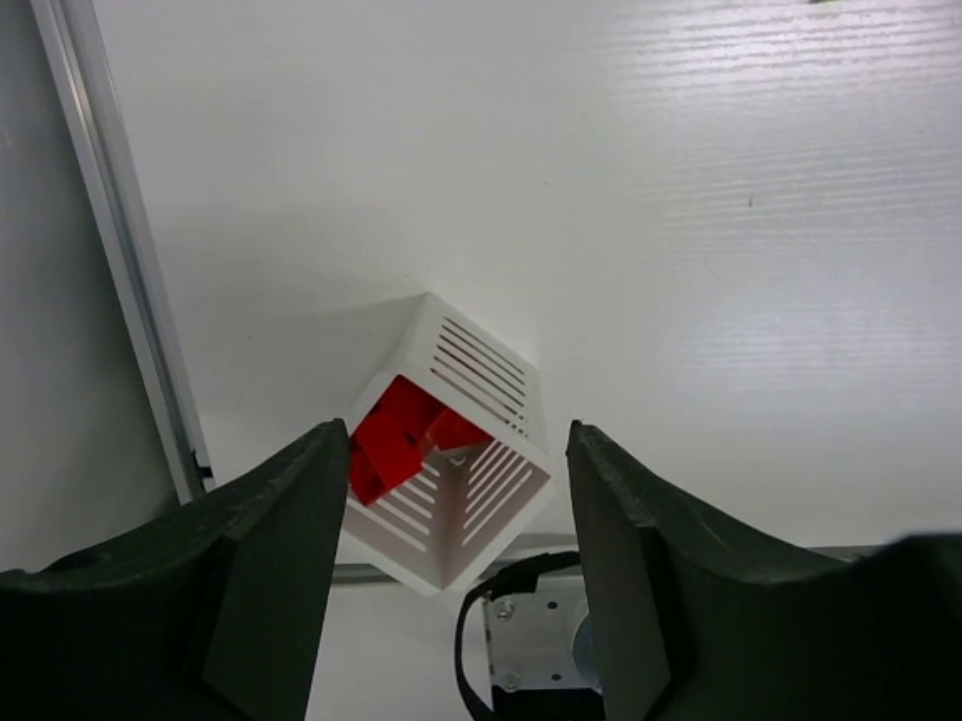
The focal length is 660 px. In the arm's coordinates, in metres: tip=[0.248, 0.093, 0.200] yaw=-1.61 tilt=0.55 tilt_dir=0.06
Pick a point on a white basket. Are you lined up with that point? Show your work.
White basket: at (435, 531)
Spot straight below the gripper: (494, 266)
Gap right in the picture ≈ -0.026 m
Gap up in the picture ≈ -0.115 m
Picture right, in the arm's axes = (cos(yaw), sin(yaw)) = (cos(-1.61), sin(-1.61)) = (-0.039, -0.999)
Picture up, in the arm's axes = (-sin(yaw), cos(yaw)) = (0.999, -0.039)
Move = gap right * picture right + gap up * picture up = -0.026 * (-0.039, -0.999) + (-0.115) * (0.999, -0.039) = (-0.114, 0.030) m
Target = tip + move = (0.248, 0.093) + (-0.114, 0.030) = (0.134, 0.123) m
Length of the move = sqrt((-0.114)^2 + 0.030^2) = 0.118 m
Lined up (within 0.02 m)? 0.118 >= 0.02, so no
